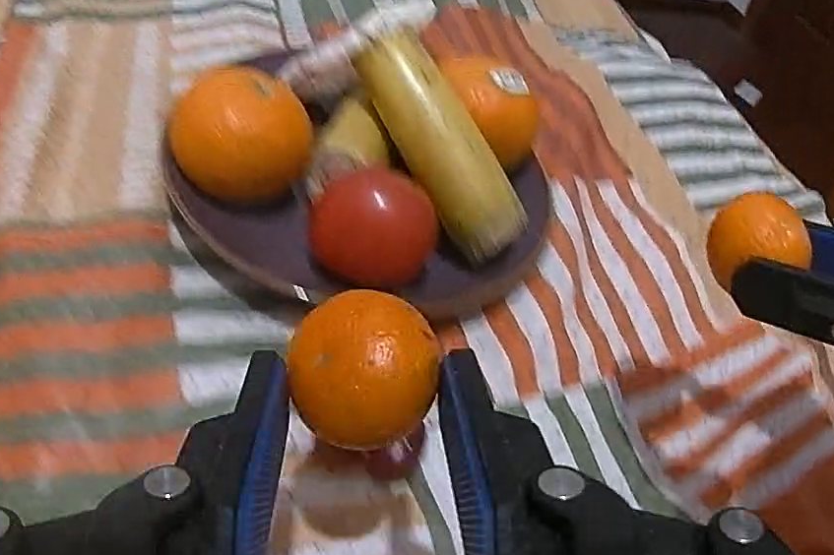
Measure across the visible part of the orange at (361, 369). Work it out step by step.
True size ≈ 3.5 cm
Edges: (335, 450), (386, 294)
Size in the image = √((386 − 335)² + (450 − 294)²) = 164 px
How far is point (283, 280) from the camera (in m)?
0.227
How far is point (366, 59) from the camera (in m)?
0.267
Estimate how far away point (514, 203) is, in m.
0.254
